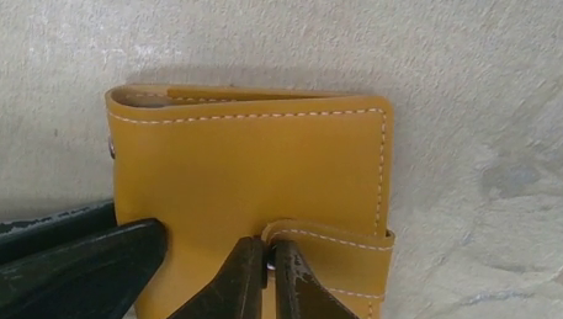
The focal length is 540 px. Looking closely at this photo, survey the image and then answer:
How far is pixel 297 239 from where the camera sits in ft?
0.493

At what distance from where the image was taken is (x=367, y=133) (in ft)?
0.463

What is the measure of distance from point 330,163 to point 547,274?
8.1cm

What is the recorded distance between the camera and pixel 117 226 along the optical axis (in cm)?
15.1

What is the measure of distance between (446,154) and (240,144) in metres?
0.057

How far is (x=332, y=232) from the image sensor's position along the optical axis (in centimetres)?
15.1

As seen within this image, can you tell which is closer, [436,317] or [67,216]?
[67,216]

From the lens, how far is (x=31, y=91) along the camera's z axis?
147 millimetres

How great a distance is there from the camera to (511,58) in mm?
136

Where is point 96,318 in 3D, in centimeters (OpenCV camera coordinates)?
(-5.1, 4.4, 14.6)

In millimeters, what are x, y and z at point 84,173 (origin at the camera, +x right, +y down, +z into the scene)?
(-59, 4, 158)

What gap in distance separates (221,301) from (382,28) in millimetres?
79

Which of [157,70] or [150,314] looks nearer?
[157,70]

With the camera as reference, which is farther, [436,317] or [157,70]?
[436,317]

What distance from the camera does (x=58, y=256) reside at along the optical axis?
138mm

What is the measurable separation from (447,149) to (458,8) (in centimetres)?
3.9

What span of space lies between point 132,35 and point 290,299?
0.268 ft

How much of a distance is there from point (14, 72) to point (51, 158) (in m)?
0.027

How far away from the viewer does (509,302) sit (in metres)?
0.173

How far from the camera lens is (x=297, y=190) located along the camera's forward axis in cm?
15.0

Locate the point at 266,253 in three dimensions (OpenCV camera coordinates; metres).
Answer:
(-0.004, 0.024, 0.136)
